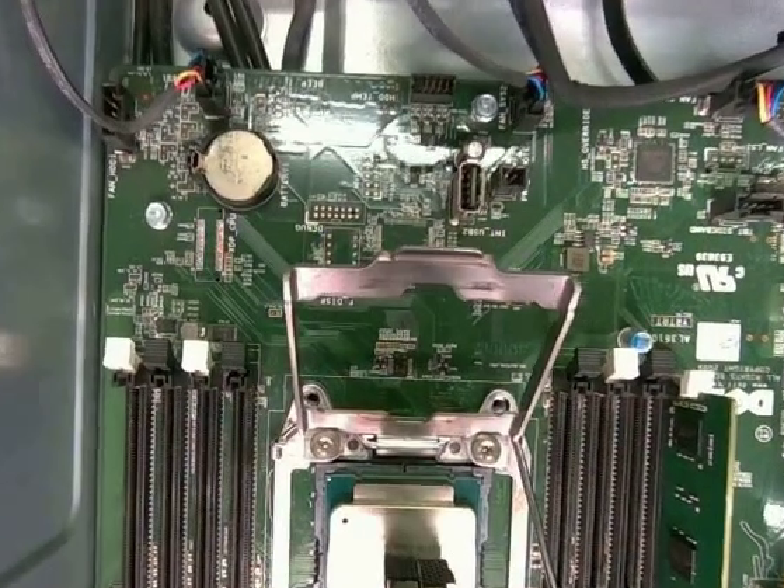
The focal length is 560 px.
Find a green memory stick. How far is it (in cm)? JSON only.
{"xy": [697, 521], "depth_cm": 14.5}
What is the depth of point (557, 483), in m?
0.16
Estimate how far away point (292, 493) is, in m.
0.16
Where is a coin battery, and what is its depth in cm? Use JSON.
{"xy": [239, 167], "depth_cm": 15.6}
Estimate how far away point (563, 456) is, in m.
0.16
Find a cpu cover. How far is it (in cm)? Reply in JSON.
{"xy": [432, 261], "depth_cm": 10.8}
